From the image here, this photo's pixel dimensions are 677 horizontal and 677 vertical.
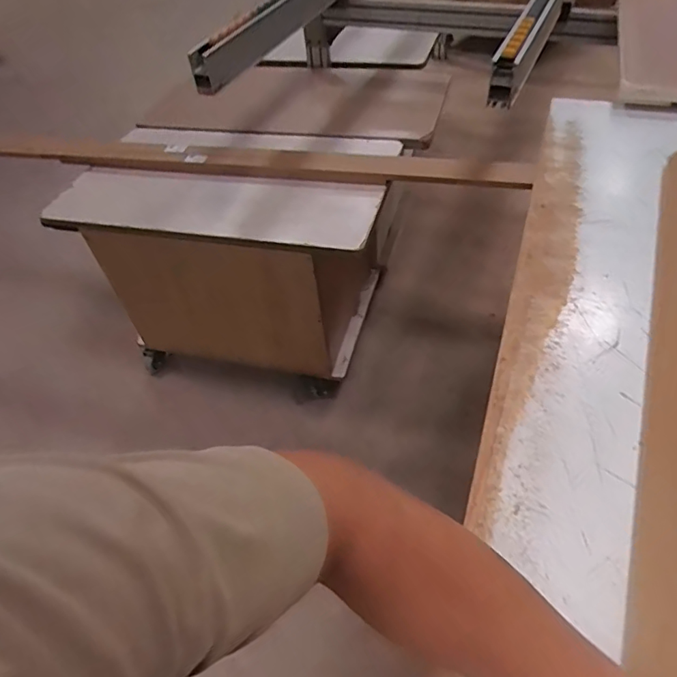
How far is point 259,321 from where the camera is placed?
1.528 m

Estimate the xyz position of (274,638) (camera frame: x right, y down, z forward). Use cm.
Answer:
(-14.0, 65.9, 111.1)

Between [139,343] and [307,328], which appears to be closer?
[307,328]

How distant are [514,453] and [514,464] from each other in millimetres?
12

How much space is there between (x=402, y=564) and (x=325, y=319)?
3.861 feet

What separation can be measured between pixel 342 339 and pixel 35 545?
1359 mm

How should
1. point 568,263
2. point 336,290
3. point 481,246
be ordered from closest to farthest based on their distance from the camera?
point 568,263 → point 336,290 → point 481,246

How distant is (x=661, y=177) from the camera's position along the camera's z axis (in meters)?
0.796

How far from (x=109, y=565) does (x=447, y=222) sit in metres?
1.988

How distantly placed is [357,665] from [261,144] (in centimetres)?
132.2

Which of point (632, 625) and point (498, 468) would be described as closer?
point (632, 625)

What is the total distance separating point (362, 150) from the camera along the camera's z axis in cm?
147.3

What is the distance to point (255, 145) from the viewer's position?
4.652 feet

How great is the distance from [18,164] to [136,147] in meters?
0.349

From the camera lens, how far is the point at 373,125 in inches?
64.23

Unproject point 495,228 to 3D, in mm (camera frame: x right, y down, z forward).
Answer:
(606, -426, 1954)

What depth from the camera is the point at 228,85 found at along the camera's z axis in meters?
1.350

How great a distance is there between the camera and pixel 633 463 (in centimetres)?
48.6

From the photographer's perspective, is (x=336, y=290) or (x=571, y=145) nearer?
(x=571, y=145)

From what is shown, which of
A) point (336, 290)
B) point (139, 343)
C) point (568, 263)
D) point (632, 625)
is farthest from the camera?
point (139, 343)

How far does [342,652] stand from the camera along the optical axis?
1102 millimetres

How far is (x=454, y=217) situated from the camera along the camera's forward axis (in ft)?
6.636

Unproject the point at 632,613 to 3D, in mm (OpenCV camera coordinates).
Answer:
(236, 220, 406)
